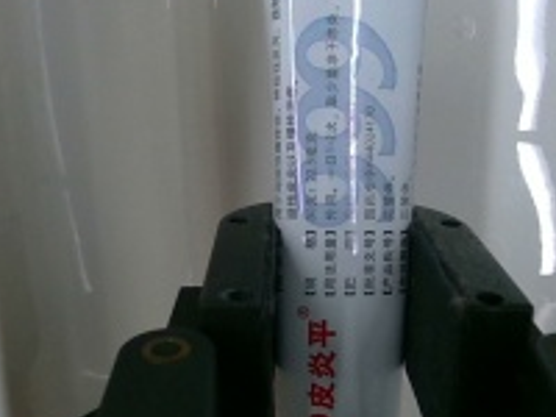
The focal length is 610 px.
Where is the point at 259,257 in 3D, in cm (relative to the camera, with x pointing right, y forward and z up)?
(-0.3, 8.6, -0.7)

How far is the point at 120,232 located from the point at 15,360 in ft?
0.19

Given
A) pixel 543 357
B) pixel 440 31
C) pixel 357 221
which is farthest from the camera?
pixel 440 31

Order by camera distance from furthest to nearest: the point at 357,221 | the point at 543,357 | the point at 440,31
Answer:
the point at 440,31, the point at 357,221, the point at 543,357

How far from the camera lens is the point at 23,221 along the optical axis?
0.20m

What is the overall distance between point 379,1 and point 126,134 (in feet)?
0.41

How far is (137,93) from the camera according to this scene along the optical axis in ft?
0.62

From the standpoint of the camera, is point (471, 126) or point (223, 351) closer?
point (223, 351)

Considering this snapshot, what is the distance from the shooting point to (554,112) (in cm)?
18.5

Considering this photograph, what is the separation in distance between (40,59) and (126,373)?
0.494 feet

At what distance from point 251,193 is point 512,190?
3.22 inches

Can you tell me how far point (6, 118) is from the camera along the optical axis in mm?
191

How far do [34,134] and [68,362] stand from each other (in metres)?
0.08

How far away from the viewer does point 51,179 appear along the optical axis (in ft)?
0.63

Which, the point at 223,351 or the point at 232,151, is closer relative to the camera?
the point at 223,351

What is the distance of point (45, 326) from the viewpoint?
199mm

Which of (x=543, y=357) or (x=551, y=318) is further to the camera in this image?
(x=551, y=318)

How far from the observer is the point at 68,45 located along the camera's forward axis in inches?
7.41

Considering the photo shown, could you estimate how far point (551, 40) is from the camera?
0.18m

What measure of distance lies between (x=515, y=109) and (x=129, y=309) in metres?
0.14

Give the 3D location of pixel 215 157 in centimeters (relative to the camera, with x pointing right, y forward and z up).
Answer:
(-2.0, 19.1, 1.6)

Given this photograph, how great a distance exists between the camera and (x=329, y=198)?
0.09m

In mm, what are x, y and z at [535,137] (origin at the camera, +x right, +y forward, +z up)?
(79, 186, 22)
